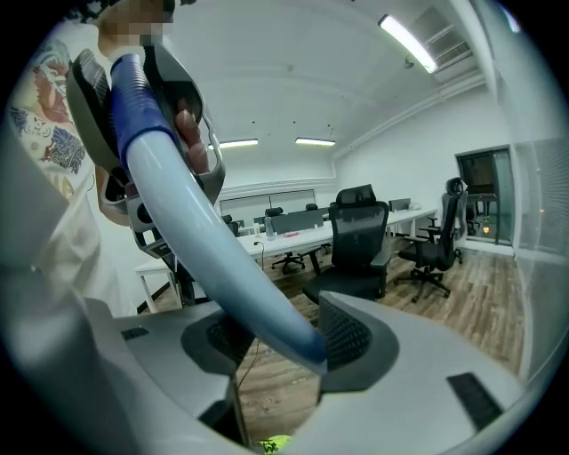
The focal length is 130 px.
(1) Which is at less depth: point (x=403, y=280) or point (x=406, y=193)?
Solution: point (x=403, y=280)
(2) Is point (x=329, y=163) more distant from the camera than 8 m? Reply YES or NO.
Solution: NO
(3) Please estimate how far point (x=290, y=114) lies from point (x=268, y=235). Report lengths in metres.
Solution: 3.56 m
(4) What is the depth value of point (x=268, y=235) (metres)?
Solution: 1.67 m
